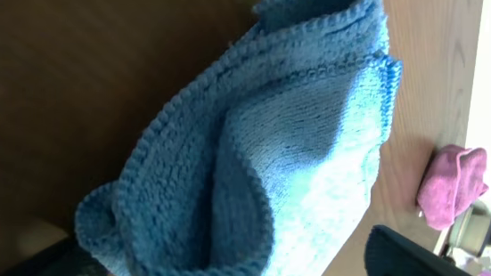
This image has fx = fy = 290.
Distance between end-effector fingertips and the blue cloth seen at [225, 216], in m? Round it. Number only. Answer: 0.02
